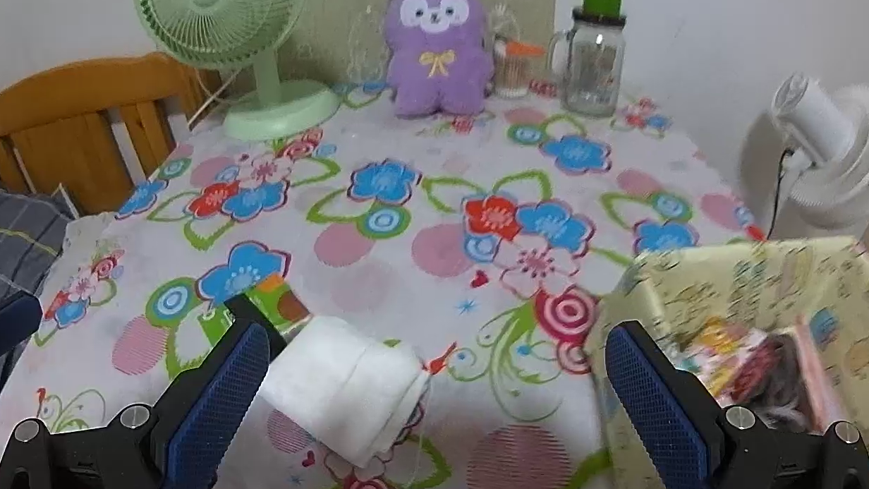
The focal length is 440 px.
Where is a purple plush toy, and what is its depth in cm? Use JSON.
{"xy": [441, 65], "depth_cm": 52.8}
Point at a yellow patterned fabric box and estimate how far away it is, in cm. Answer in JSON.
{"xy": [758, 301], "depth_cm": 21.6}
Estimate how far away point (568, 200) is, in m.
0.41
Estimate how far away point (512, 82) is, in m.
0.60
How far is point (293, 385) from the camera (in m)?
0.23
